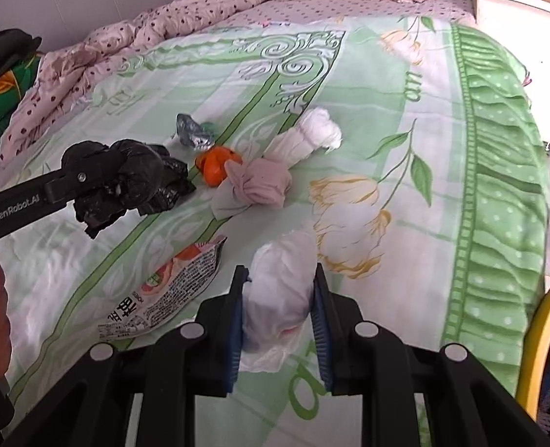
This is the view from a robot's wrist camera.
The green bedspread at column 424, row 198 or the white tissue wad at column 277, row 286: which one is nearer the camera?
the white tissue wad
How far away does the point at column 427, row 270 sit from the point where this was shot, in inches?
7.8 inches
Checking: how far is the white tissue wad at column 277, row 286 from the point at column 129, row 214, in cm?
29.4 centimeters
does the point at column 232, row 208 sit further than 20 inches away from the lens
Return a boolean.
false
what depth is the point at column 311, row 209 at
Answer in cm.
26.6 centimeters
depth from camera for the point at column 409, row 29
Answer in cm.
40.2 centimeters
